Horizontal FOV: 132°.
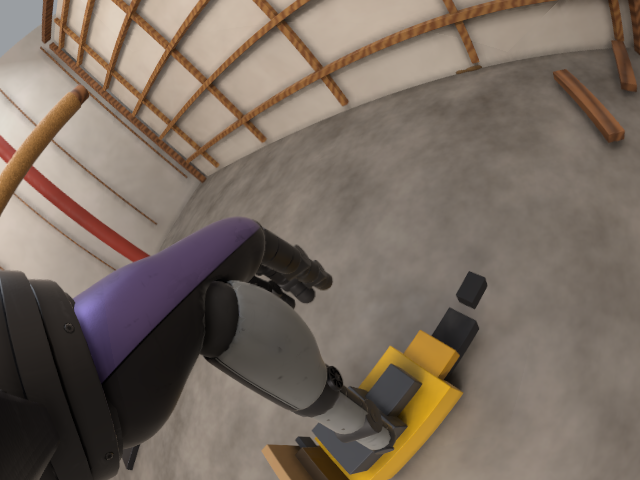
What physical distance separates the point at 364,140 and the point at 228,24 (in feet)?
3.17

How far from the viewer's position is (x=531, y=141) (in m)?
0.59

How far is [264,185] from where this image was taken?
1.48 meters

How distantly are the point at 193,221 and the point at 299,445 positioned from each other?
1923 millimetres

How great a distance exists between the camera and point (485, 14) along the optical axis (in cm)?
69.0

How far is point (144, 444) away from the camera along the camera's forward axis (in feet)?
2.86

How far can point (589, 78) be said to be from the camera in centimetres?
51.3

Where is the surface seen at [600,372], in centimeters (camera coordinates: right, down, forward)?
(47.8, 22.6, 25.9)

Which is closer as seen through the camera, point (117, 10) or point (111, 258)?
point (117, 10)

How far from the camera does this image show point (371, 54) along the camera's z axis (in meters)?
1.06

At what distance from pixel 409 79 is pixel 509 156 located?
2.380 ft

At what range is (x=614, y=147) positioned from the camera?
39.6 cm

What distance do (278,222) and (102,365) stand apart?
1.10 metres

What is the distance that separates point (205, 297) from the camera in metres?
0.12

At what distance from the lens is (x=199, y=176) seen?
2470mm

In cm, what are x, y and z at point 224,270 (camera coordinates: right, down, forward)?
(-5.0, 1.6, 13.8)

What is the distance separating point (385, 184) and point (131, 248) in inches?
59.63

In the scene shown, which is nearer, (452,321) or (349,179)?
(452,321)

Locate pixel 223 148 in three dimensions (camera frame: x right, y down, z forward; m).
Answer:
(-0.782, -0.742, 2.081)

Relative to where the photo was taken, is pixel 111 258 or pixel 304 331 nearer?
pixel 304 331

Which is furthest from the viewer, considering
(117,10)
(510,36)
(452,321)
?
(117,10)

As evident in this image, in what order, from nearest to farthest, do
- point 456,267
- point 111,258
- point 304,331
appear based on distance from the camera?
point 304,331 → point 456,267 → point 111,258

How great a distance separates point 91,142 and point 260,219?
1.98 meters
